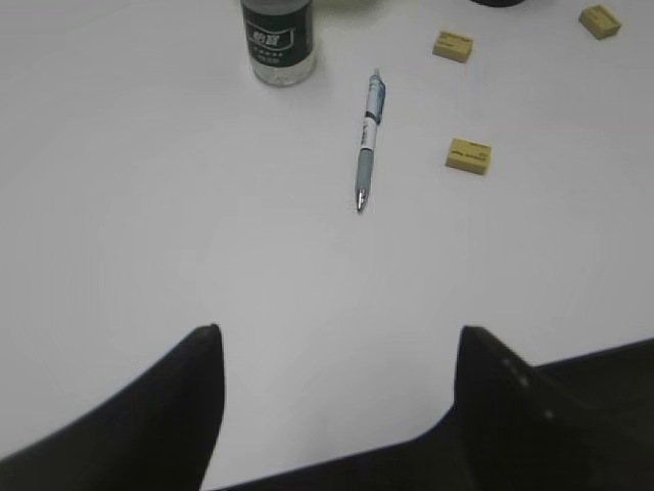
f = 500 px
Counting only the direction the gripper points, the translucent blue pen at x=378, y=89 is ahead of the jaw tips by 14.1 in.
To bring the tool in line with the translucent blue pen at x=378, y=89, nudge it right.
